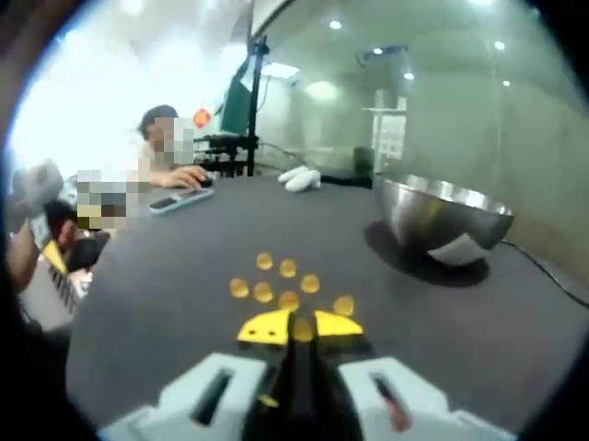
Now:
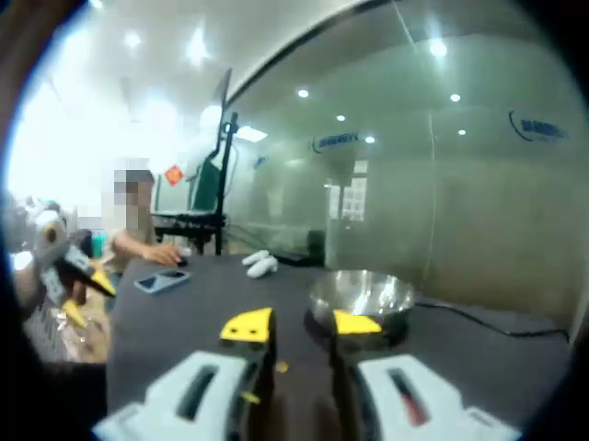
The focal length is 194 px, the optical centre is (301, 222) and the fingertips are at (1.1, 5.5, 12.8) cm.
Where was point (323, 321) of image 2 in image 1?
[398, 232]
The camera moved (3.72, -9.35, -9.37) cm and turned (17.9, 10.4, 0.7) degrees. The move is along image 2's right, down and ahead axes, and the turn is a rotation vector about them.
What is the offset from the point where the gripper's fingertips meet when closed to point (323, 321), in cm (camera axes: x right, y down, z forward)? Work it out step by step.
In image 1: (398, 232)
Lens distortion: too large to triangulate
Depth ≈ 27.3 cm
Right of the camera ≈ 3.4 cm
Down from the camera ≈ 15.4 cm
Offset = (right, down, depth) − fingertips = (3.4, 15.4, 27.3) − (1.1, 5.5, 12.8) = (2.3, 9.9, 14.5) cm
Would closing now pinch that exact spot? no
